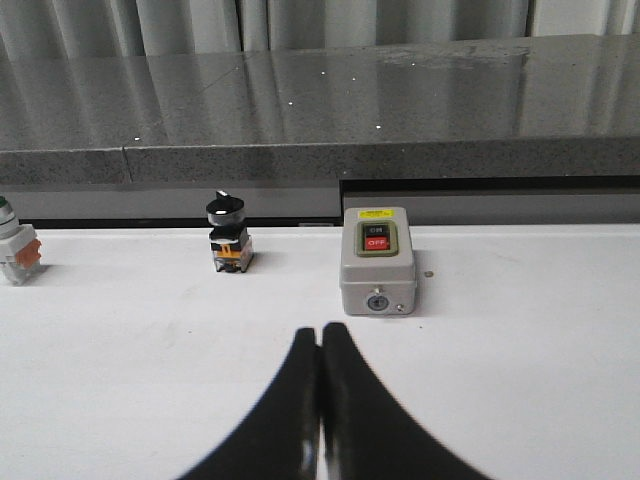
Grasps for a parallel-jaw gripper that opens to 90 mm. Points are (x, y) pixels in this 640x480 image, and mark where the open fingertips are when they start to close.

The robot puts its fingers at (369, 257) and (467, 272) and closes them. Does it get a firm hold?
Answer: No

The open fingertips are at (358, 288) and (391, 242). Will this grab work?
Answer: No

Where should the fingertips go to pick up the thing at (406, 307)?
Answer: [[330, 263], [423, 263]]

